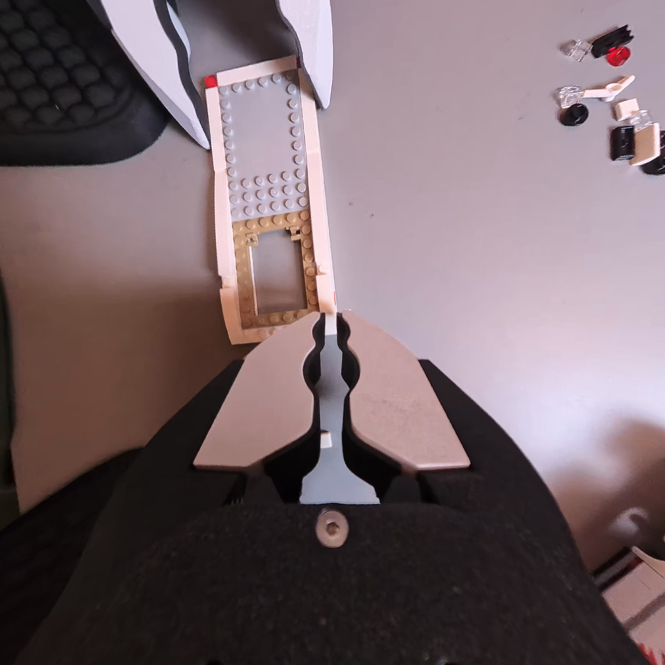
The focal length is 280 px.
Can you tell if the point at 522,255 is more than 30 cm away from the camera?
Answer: No.
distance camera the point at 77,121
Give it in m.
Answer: 0.163 m.
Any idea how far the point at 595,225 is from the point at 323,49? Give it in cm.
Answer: 16.5 cm.
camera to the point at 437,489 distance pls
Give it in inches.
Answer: 2.3 in.
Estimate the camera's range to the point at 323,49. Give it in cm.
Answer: 13.8 cm.
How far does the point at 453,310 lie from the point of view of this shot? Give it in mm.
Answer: 155 mm.
